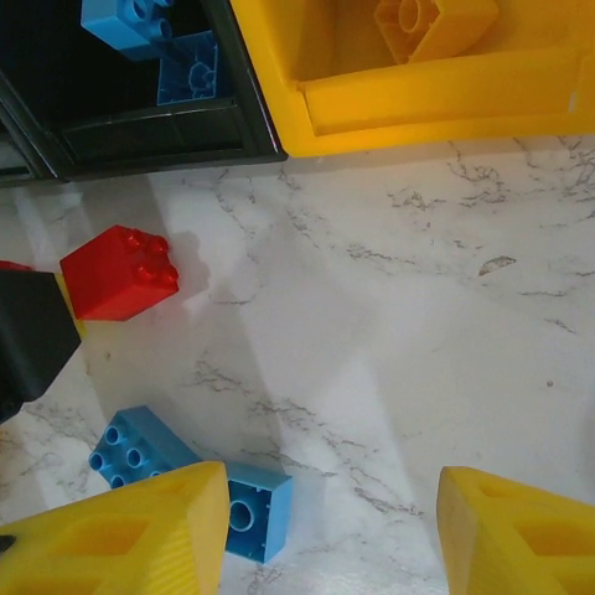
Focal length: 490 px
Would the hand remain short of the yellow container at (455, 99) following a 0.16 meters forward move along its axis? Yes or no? No
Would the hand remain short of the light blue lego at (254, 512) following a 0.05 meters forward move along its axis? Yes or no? Yes
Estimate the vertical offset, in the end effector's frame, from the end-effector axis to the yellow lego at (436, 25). Up by 9.0 centimeters
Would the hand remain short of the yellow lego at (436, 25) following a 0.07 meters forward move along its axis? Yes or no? Yes
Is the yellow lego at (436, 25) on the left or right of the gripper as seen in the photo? Right
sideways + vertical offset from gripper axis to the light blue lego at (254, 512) Left by 3.3 centimeters, down by 9.3 centimeters
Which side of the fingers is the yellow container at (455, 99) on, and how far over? Right by 4.1 centimeters
